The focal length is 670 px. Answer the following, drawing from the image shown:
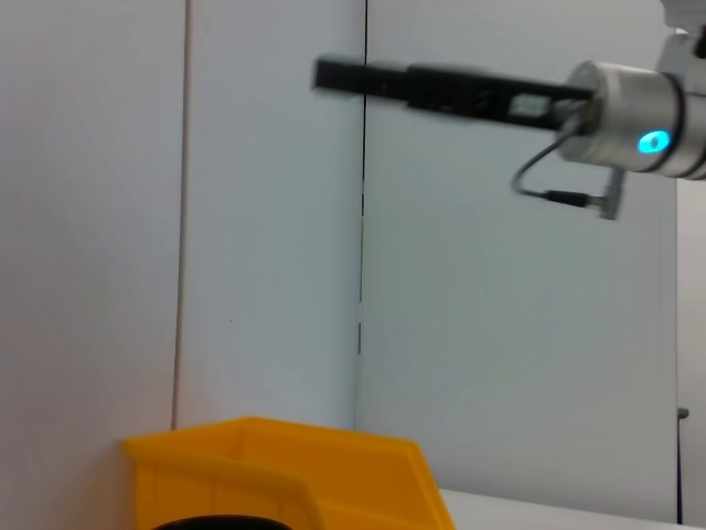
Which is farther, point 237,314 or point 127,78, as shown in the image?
point 237,314

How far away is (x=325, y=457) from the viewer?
56.7cm

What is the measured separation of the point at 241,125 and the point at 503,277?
39.1 cm

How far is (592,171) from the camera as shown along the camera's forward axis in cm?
81.9

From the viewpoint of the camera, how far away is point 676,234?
77.4 cm

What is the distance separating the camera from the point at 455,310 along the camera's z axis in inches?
34.92

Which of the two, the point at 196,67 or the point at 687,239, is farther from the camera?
the point at 687,239

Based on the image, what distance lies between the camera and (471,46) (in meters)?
0.898

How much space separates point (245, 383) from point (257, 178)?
8.38 inches

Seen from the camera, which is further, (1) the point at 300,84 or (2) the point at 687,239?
(2) the point at 687,239

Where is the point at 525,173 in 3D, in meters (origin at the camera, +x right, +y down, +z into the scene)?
(0.229, -0.120, 0.858)

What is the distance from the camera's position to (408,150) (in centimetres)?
93.4

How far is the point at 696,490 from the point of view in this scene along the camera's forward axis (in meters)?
2.310

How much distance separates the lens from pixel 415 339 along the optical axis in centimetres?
91.0

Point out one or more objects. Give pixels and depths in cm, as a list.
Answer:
- trash can (277, 475): 43.5 cm

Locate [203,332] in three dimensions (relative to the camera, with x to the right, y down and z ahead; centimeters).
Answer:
(-13.1, 6.0, 61.9)

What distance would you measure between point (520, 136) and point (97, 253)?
564 mm

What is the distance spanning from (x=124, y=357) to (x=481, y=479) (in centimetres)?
51.3
